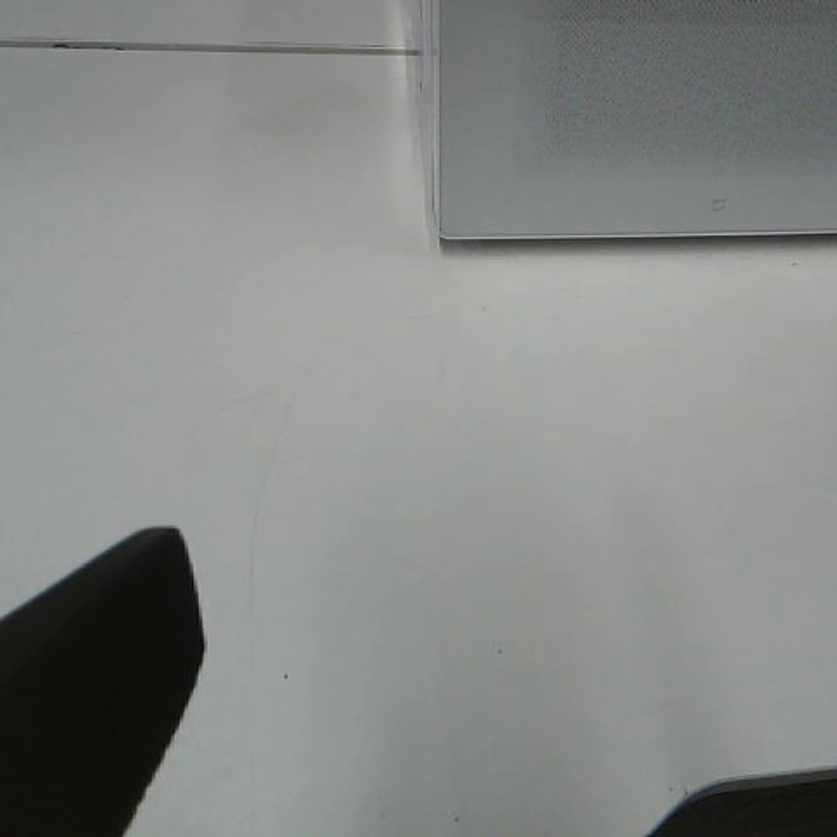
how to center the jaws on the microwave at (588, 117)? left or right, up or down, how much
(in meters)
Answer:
Right 0.032 metres, up 0.039 metres.
